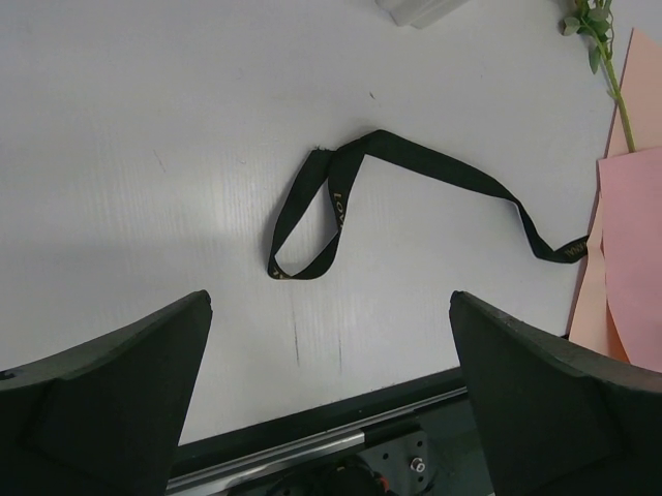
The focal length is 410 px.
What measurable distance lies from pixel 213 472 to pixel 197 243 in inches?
7.44

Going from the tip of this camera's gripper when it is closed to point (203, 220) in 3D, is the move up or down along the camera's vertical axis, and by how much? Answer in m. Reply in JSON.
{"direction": "up", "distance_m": 0.043}

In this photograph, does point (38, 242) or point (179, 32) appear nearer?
point (38, 242)

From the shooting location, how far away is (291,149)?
1.068ft

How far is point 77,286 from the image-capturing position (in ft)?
0.901

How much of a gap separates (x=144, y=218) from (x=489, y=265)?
0.334 metres

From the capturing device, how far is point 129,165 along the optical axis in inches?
11.01

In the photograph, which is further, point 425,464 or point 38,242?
point 425,464

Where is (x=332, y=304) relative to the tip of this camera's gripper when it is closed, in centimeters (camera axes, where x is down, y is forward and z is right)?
(2.7, 20.8, 0.0)

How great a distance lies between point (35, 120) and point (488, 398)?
0.300 metres

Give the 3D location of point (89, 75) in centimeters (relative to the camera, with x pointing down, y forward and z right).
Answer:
(-11.8, 26.4, -16.1)

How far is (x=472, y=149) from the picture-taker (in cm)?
40.1

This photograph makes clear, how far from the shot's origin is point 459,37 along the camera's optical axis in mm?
380

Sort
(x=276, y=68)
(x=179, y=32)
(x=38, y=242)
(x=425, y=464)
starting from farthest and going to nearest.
(x=425, y=464), (x=276, y=68), (x=179, y=32), (x=38, y=242)

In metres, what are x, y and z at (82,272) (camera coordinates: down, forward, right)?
(0.012, 0.275, -0.172)

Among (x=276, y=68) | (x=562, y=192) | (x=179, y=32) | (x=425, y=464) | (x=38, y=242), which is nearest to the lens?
(x=38, y=242)

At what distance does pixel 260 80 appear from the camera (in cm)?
30.9

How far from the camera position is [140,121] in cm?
27.9

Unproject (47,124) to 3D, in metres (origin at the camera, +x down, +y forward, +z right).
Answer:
(-0.084, 0.258, -0.185)

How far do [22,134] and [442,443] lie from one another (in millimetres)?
450

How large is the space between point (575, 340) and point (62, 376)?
21.95 inches

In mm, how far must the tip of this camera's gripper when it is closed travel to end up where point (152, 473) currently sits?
76

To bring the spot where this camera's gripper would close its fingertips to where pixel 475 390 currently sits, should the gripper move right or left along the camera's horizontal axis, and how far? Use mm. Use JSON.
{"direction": "right", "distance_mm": 44}

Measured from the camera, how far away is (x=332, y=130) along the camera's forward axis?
339mm

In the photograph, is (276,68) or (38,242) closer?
(38,242)

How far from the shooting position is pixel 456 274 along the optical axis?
0.413 metres

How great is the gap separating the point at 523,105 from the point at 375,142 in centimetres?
18.9
